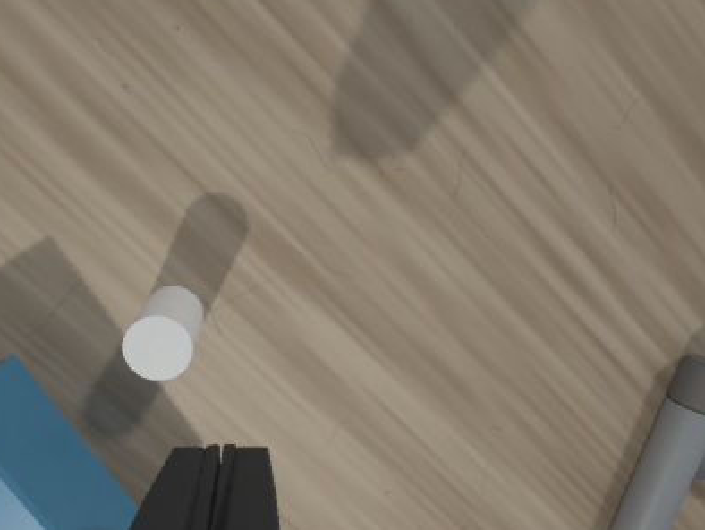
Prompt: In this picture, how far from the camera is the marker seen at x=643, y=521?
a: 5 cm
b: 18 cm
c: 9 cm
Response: b: 18 cm

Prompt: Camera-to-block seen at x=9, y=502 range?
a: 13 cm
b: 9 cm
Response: a: 13 cm

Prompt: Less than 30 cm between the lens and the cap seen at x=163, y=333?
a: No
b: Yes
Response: b: Yes

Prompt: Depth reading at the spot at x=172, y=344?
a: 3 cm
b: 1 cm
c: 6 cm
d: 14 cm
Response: d: 14 cm

